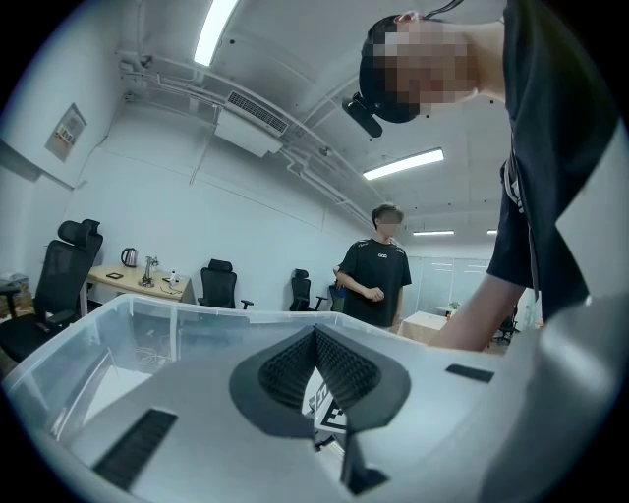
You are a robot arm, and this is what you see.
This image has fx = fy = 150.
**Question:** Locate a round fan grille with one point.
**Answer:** can't see any round fan grille

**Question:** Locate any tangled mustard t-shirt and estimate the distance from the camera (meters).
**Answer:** not in frame

